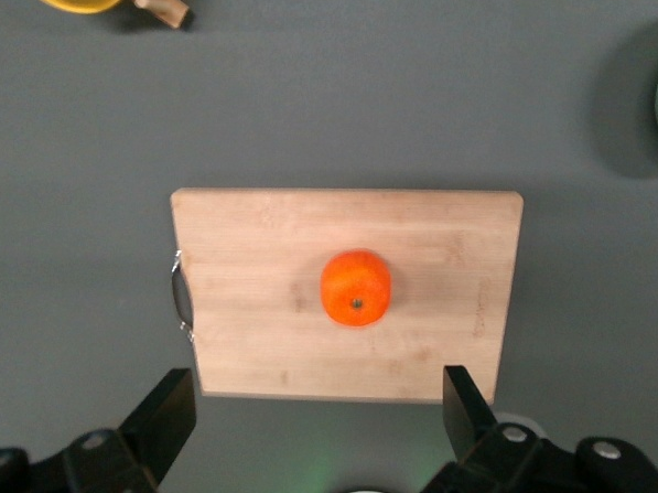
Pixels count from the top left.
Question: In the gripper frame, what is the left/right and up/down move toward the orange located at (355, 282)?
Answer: Right 1.7 cm, up 0.0 cm.

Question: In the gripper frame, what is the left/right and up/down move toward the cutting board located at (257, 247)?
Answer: Left 7.9 cm, up 2.5 cm.

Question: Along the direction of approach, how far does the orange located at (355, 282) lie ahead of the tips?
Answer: 21.0 cm.

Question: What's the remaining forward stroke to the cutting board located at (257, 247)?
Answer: 26.3 cm.

